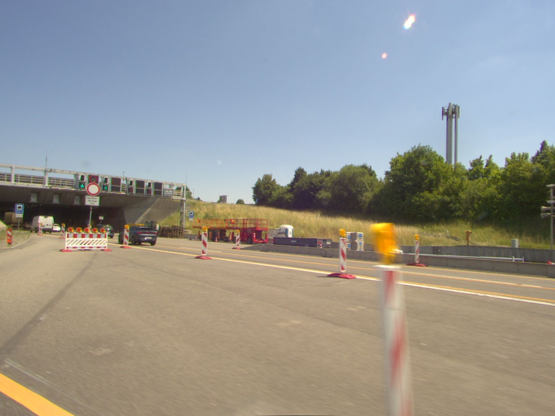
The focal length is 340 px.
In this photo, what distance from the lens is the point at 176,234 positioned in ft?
185

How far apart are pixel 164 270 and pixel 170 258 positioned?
4962 mm

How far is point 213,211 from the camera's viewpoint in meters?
65.1

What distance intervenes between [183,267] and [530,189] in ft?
135

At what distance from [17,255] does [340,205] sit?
55.5 meters

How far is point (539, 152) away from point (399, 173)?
17.5 metres

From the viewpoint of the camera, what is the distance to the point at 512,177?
40350 mm

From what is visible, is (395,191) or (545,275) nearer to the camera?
(545,275)

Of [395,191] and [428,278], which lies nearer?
[428,278]

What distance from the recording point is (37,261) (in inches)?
542

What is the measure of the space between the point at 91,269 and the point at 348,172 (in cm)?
5514

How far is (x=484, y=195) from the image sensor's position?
139ft

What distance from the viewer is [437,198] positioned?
45.8 meters

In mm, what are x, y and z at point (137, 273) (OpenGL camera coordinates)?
(-4501, -2020, -11183)

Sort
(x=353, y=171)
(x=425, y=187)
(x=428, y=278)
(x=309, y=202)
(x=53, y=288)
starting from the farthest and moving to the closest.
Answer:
(x=309, y=202)
(x=353, y=171)
(x=425, y=187)
(x=428, y=278)
(x=53, y=288)

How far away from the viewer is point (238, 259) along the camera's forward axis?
675 inches

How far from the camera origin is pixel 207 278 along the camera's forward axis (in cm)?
1027

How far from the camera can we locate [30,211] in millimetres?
48019

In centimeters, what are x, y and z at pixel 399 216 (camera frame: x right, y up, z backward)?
(1869, -122, -5111)

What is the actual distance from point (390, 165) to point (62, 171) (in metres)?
49.7

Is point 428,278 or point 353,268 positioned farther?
point 353,268

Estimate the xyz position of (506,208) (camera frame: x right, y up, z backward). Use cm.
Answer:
(2729, -5, -3917)

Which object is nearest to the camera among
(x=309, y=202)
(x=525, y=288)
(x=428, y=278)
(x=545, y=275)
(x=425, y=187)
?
(x=525, y=288)
